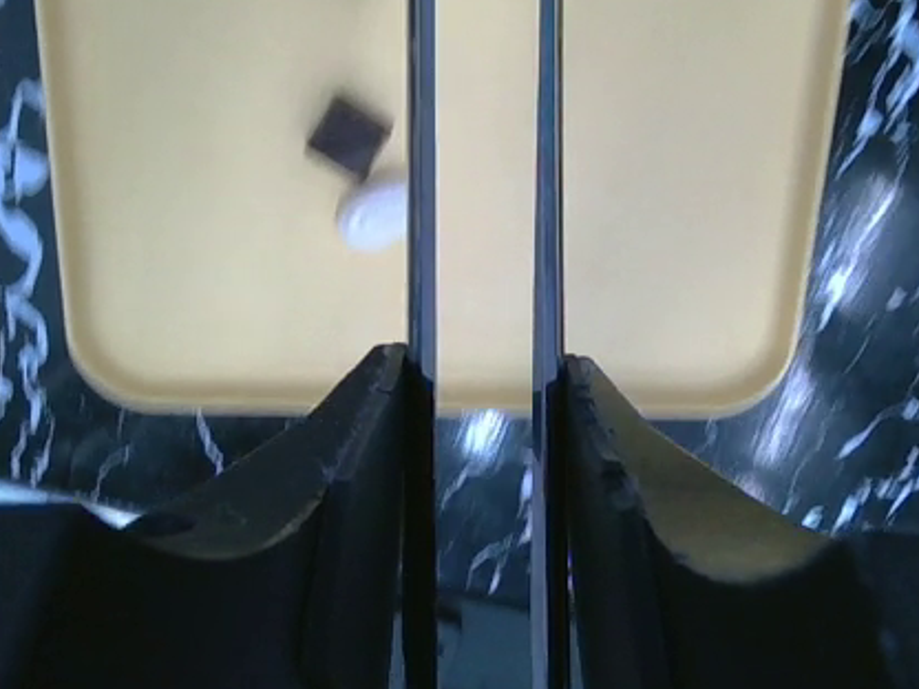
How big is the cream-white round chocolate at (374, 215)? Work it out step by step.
True span: about 2.6 cm
Edge pixels: (339, 215), (405, 215)
Apparent span = 405 - 339 = 66 px
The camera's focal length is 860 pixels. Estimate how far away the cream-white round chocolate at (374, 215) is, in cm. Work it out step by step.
Depth = focal length * true span / apparent span = 860 * 2.6 / 66 = 33.9 cm
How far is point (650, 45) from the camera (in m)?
0.34
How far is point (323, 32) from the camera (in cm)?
33.2
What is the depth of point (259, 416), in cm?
37.9
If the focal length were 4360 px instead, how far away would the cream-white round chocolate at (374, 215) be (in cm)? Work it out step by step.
Depth = focal length * true span / apparent span = 4360 * 2.6 / 66 = 171.8 cm
